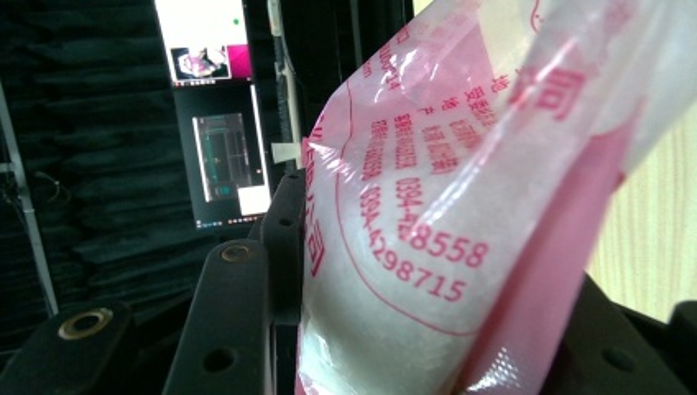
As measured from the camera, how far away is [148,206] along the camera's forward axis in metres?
2.148

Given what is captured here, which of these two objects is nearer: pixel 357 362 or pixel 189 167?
pixel 357 362

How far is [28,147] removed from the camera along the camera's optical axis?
201.8 centimetres

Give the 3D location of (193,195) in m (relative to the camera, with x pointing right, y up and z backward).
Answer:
(-0.785, 0.015, -1.799)

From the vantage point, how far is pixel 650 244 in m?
0.217

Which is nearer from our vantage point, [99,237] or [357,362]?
[357,362]

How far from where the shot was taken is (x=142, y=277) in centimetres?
219.4

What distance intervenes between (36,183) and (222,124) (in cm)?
124.0

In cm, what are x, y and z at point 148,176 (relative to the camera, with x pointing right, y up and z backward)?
(-119.7, 12.6, -212.8)

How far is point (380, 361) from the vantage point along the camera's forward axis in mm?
69

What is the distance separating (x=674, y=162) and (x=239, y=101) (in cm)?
179.4

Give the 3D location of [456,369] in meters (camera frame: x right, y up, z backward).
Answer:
(0.019, -0.031, -0.064)

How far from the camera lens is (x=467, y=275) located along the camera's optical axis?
60mm

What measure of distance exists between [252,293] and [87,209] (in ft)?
8.369

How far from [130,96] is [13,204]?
911 millimetres

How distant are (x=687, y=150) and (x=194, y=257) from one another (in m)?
2.354

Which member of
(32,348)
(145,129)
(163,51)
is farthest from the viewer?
(145,129)

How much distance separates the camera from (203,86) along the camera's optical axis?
1.746m

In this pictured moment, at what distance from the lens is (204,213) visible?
181.6 centimetres

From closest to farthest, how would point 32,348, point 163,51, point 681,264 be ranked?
point 32,348, point 681,264, point 163,51

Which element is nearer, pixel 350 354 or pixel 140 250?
pixel 350 354

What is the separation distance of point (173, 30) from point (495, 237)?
201.4 centimetres

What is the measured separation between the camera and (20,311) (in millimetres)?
2121
